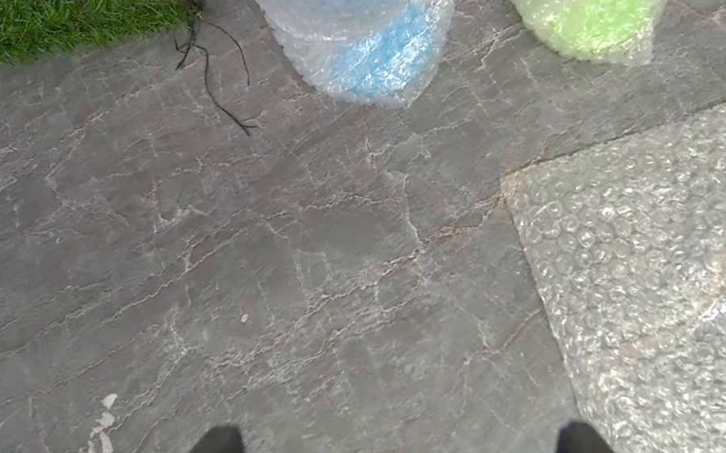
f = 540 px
What is the true 3D distance from the spot at (680, 328) to the spot at (82, 180)?
36.2 cm

depth of the spot at (680, 328)
27.7 cm

Tell me the distance from the camera to the spot at (82, 180).
35.8 cm

